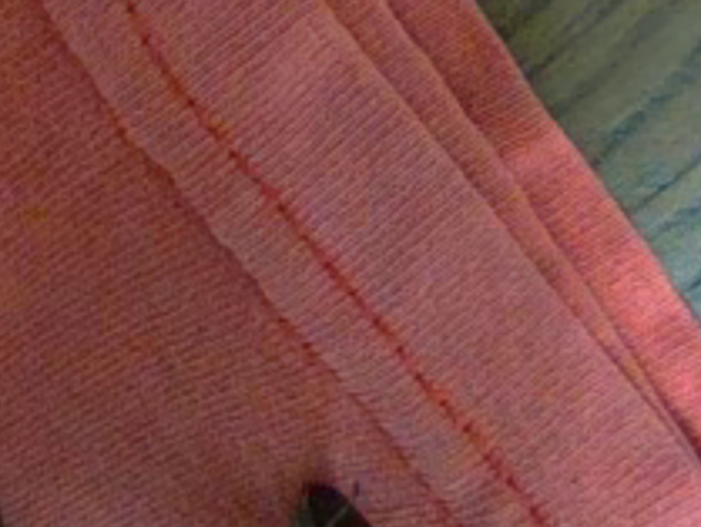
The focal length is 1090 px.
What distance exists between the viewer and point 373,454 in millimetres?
94

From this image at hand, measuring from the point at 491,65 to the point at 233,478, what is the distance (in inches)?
1.58

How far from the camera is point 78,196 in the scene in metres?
0.087

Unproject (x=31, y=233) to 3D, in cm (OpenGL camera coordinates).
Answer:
(-2.6, 0.2, -8.7)

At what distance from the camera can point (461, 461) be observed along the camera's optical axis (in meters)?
0.094

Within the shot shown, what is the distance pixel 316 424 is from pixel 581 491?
0.073 ft

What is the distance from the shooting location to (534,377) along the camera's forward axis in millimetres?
93

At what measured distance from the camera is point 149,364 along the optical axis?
0.091 meters

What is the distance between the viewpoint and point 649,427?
95 millimetres

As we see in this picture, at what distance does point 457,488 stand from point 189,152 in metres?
0.036

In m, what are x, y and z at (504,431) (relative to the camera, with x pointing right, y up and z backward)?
(0.012, -0.013, -0.094)

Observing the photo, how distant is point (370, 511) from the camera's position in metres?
0.096

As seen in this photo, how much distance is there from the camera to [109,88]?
8.4cm

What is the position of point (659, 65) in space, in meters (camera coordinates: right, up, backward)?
(0.023, 0.015, -0.089)

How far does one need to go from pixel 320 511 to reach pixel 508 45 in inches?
1.58

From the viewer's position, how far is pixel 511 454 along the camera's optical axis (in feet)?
0.309
